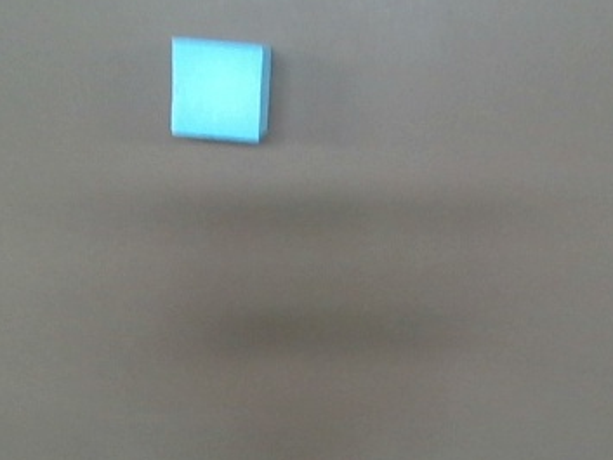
[request] Can you tell me whether point (610, 49) or point (263, 441) is closer to the camera?
[reply] Point (610, 49) sits closer.
[request] Depth to point (471, 77), please.
[reply] Around 498 mm.
[request] whats closer to the camera point (254, 110) or point (261, 294)
[reply] Should be point (254, 110).
[request] Is point (513, 431) less than 270 mm from the camera?
[reply] No
[request] I'm wondering how far point (261, 294) is from point (263, 441).
[reply] approx 139 mm
[request] please estimate depth for point (358, 212)
[reply] Depth: 529 mm.
